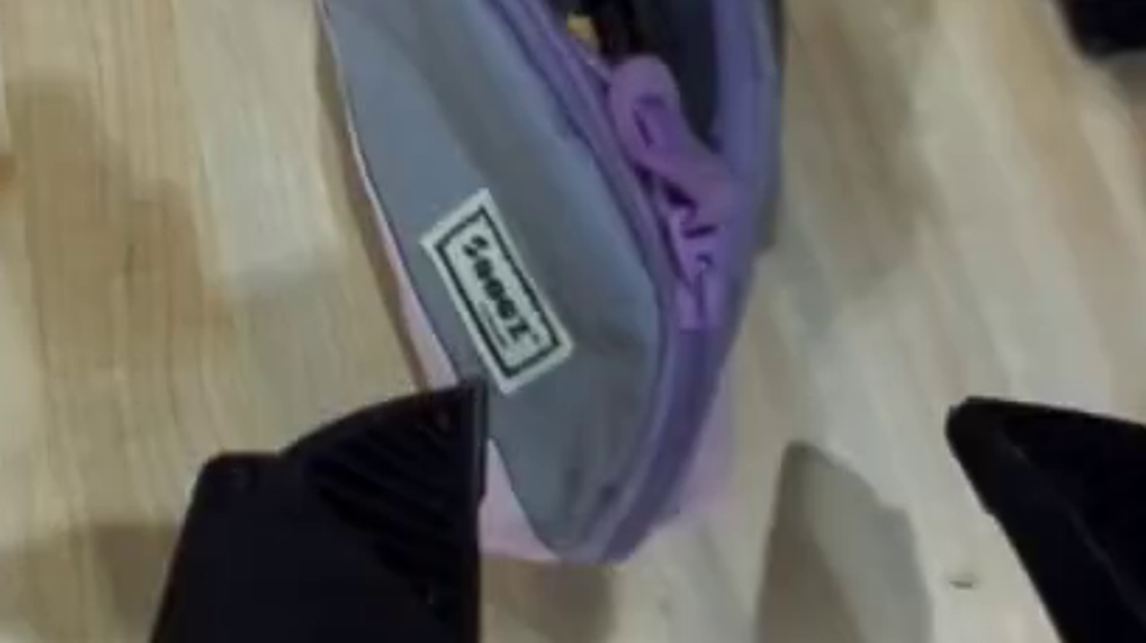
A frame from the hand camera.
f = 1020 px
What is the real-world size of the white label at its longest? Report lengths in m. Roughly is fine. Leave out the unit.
0.04
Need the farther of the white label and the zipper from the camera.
white label
